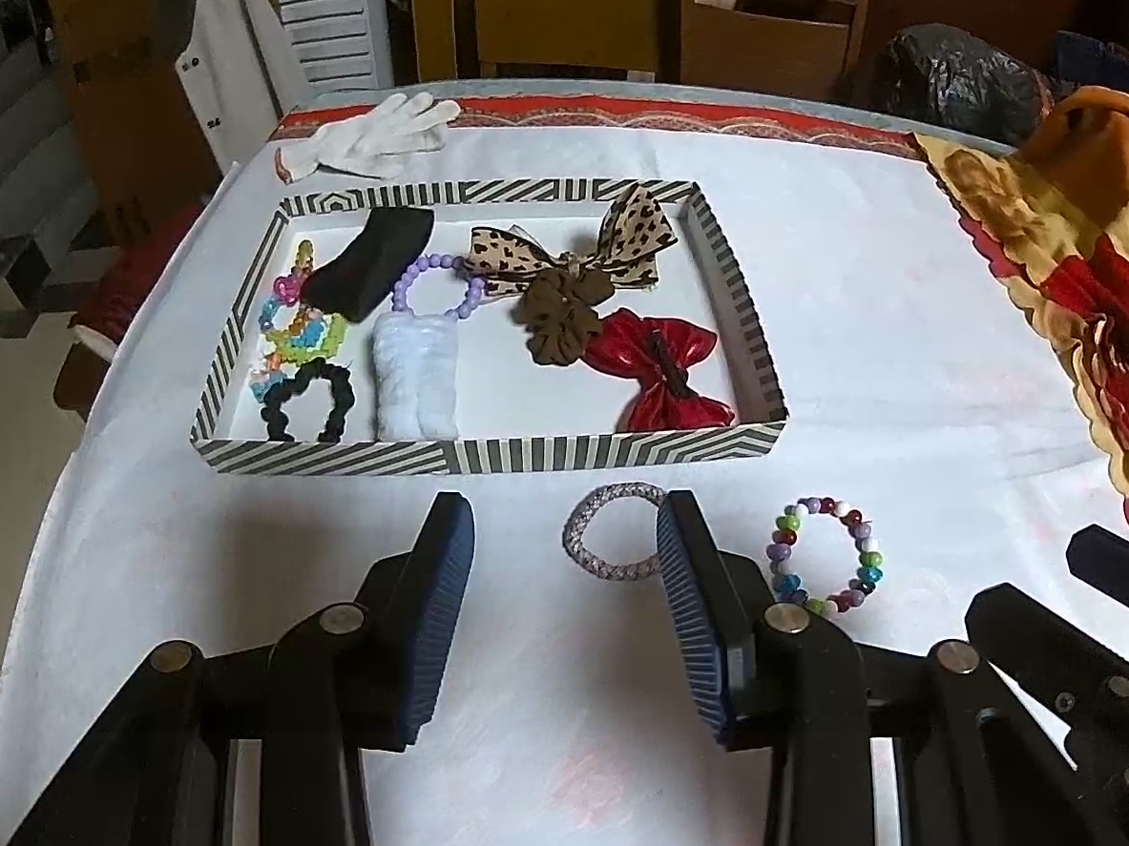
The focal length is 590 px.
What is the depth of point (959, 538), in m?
0.29
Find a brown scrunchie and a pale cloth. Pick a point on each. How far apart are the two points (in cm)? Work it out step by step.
Brown scrunchie: pixel (558, 304), depth: about 36.6 cm
Pale cloth: pixel (564, 777), depth: about 21.1 cm
Gap across the image: about 21.9 cm
Depth gap = 36.6 - 21.1 = 15.5 cm
Total distance = sqrt(gap across the image^2 + depth gap^2) = sqrt(21.9^2 + 15.5^2) = 26.8 cm
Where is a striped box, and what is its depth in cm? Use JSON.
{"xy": [749, 438], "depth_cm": 30.2}
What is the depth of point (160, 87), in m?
0.79
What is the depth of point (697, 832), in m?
0.19
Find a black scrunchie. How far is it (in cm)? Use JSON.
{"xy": [320, 368], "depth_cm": 33.7}
